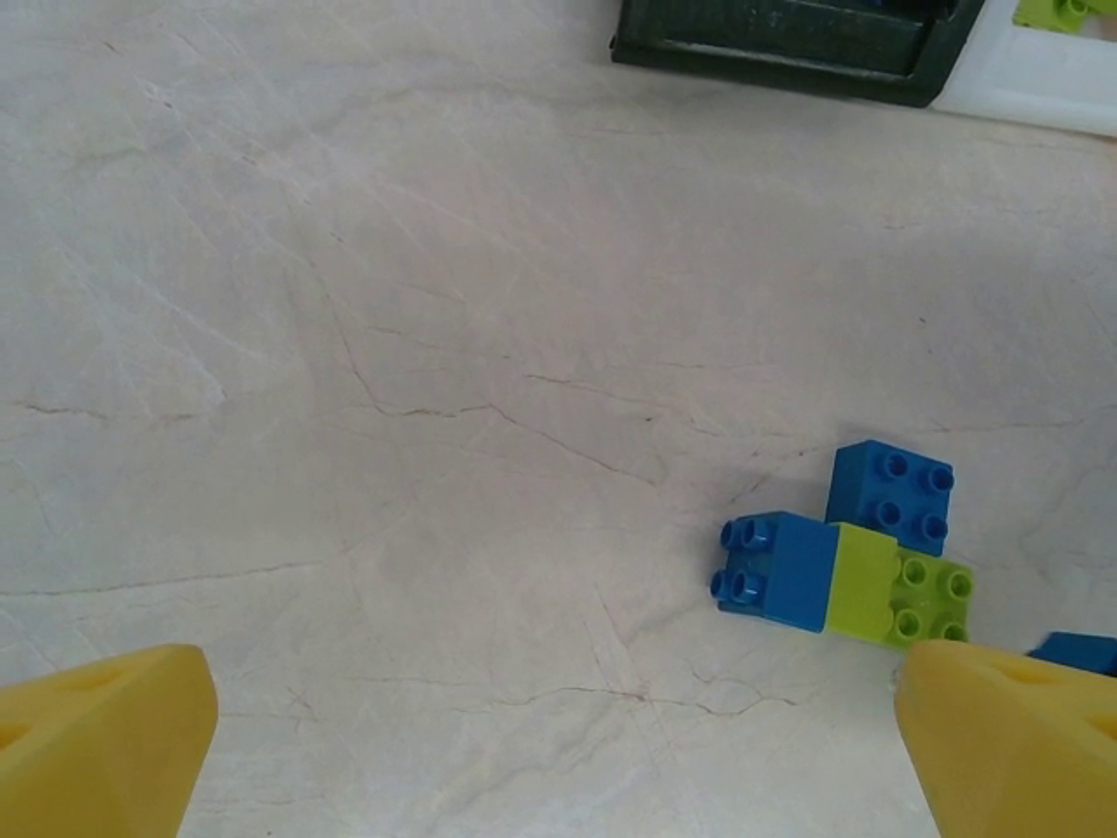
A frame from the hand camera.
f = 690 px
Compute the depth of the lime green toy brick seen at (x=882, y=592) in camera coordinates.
That's 0.200 m.
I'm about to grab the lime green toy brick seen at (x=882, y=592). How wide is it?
It's about 0.029 m across.
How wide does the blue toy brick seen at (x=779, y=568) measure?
Just about 0.031 m.
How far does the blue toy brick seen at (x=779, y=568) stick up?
It's 0.032 m tall.
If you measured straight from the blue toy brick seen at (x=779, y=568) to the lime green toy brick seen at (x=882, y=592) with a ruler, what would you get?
My estimate is 0.033 m.
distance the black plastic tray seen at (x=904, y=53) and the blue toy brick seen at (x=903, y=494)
Just about 0.152 m.
